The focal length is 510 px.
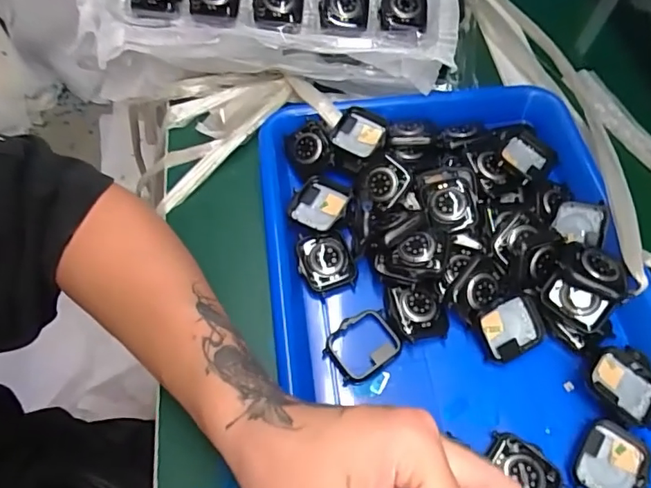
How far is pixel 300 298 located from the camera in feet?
1.180

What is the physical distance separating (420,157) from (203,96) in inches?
7.86

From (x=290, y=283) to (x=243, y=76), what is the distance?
197 millimetres

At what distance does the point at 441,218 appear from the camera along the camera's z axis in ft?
1.157

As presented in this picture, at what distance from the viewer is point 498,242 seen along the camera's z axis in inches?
13.56

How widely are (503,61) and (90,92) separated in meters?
1.254

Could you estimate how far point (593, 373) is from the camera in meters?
0.307

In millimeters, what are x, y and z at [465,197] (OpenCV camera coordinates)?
(100, -33, 358)

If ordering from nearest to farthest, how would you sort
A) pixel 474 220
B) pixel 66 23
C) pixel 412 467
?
pixel 412 467 → pixel 474 220 → pixel 66 23

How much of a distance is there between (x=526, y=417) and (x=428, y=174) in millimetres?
179

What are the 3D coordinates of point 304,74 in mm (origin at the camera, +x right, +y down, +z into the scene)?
(-17, -142, 425)

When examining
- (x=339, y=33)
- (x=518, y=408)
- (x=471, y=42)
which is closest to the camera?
(x=518, y=408)

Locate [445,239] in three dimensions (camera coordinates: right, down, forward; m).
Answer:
(0.084, -0.003, 0.349)

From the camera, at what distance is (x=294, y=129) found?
40.9 centimetres

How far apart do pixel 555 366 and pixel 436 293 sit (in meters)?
0.090

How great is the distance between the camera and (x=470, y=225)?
35.0 cm

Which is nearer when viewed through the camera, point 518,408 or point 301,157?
point 518,408

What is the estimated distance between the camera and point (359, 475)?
0.651 ft

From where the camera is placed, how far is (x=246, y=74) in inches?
17.31

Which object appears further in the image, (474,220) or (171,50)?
(171,50)

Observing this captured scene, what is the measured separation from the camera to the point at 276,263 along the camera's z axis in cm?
37.1

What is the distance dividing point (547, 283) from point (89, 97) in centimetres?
142.2

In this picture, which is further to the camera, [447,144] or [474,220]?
[447,144]
